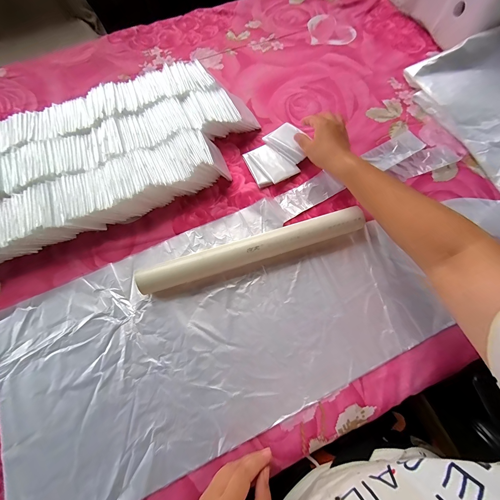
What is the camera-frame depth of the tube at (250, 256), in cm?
38.0
